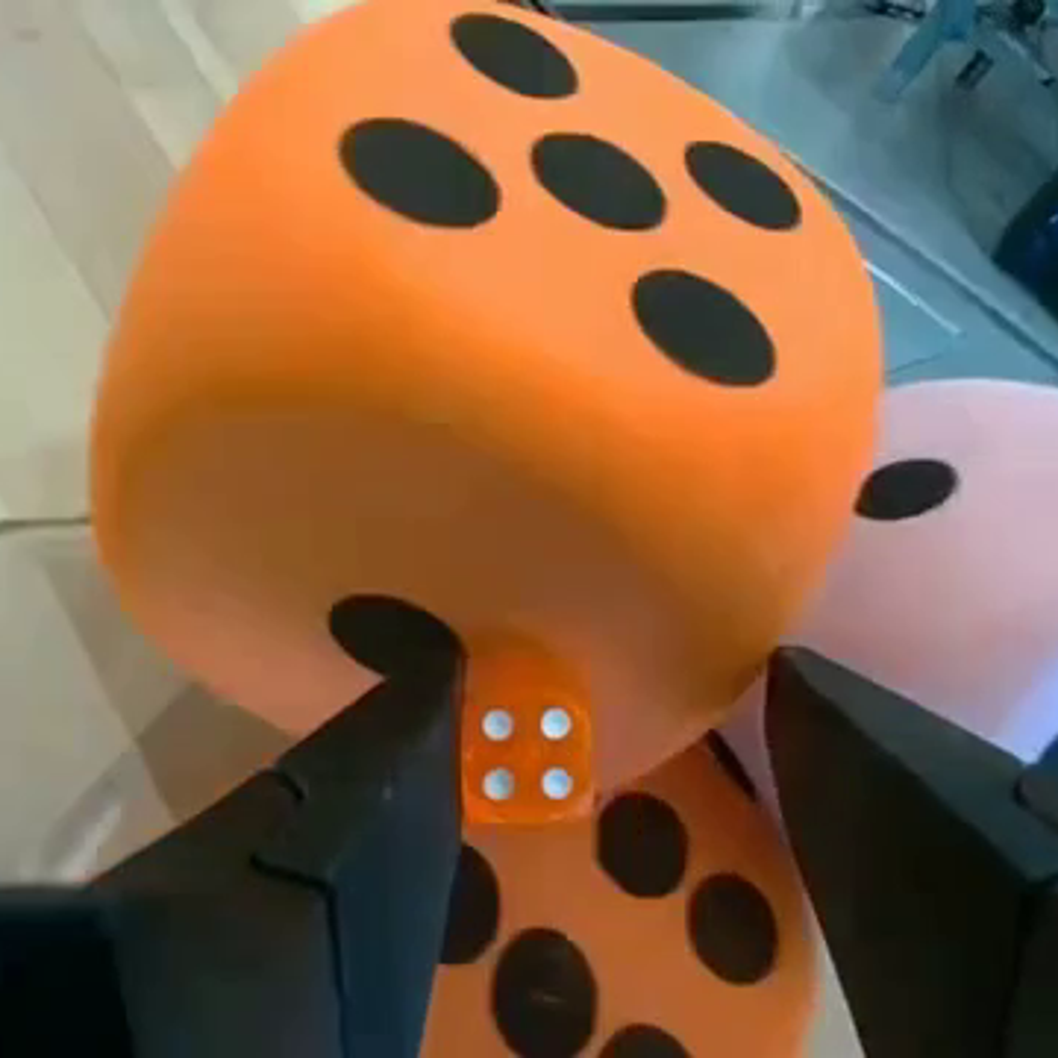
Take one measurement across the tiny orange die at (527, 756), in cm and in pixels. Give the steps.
Physical size ≈ 2.0 cm
Edge pixels: (527, 648), (527, 824)
Size in pixels = 824 - 648 = 176 px
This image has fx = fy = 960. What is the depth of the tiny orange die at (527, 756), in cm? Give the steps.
Distance from the camera = focal length * physical size / size in pixels = 960 * 2.0 / 176 = 10.9 cm
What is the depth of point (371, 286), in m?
0.088
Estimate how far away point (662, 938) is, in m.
0.141
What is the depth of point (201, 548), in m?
0.107
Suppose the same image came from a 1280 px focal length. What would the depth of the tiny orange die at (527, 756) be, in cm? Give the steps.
Distance from the camera = focal length * physical size / size in pixels = 1280 * 2.0 / 176 = 14.5 cm
